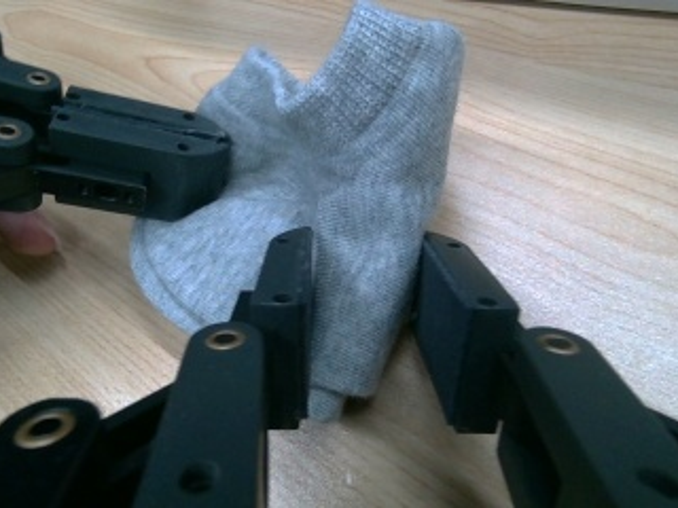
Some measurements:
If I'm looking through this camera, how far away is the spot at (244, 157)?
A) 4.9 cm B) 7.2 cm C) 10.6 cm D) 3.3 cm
C
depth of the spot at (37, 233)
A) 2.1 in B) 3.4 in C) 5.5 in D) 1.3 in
C
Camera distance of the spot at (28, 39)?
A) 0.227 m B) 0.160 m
A
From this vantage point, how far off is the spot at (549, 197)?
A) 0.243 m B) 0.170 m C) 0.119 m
C
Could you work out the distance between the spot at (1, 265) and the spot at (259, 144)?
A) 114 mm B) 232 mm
A
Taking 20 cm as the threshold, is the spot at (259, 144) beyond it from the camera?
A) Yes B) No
B
